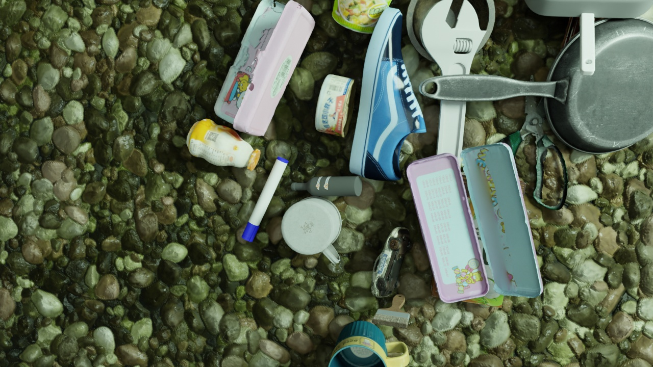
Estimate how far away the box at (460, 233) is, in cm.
64.1
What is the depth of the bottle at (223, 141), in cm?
72.5
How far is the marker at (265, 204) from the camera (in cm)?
74.2
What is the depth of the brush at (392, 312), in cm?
66.2
